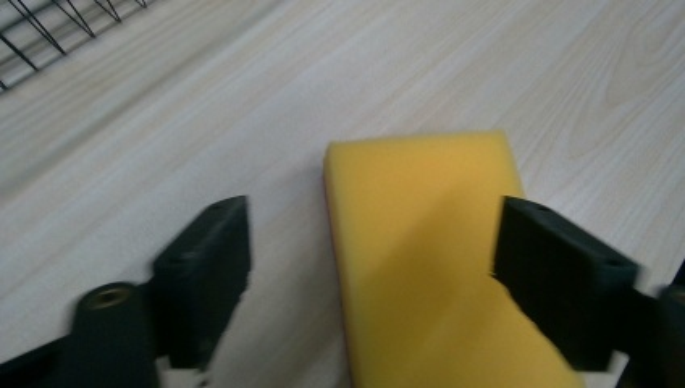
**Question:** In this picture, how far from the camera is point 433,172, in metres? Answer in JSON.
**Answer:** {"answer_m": 0.127}

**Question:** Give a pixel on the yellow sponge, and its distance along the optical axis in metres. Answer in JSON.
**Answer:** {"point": [428, 249], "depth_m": 0.119}

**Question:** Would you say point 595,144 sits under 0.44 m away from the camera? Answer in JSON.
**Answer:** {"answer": true}

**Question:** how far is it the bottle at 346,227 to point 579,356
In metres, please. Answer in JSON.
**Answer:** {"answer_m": null}

